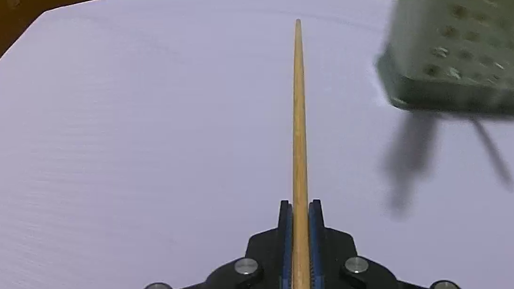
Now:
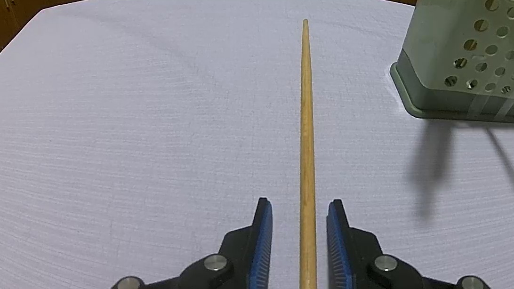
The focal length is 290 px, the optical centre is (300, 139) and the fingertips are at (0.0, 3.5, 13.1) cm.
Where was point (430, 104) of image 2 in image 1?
[413, 94]
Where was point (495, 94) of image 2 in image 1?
[481, 83]
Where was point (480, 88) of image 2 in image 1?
[464, 77]
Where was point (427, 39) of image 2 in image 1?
[407, 28]
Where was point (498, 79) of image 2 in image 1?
[483, 68]
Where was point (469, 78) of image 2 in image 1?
[452, 67]
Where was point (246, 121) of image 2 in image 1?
[241, 122]
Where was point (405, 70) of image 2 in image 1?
[390, 61]
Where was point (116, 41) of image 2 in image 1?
[112, 41]
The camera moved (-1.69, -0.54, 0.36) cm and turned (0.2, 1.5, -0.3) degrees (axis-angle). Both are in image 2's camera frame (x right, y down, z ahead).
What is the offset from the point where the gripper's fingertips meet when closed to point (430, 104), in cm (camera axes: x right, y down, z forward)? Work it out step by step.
Same point in image 1: (413, 94)
Lens distortion: too large to triangulate
Estimated depth ≈ 18.2 cm
Right of the camera ≈ 8.9 cm
Down from the camera ≈ -2.4 cm
Offset = (right, down, depth) - fingertips = (8.9, -2.4, 18.2) - (0.0, 3.5, 13.1) = (8.9, -5.9, 5.1) cm
Between the fingers? no
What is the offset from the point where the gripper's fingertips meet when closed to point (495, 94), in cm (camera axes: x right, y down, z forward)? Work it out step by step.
Same point in image 1: (481, 83)
Lens distortion: too large to triangulate
Estimated depth ≈ 17.4 cm
Right of the camera ≈ 14.2 cm
Down from the camera ≈ -3.3 cm
Offset = (right, down, depth) - fingertips = (14.2, -3.3, 17.4) - (0.0, 3.5, 13.1) = (14.2, -6.8, 4.3) cm
Between the fingers? no
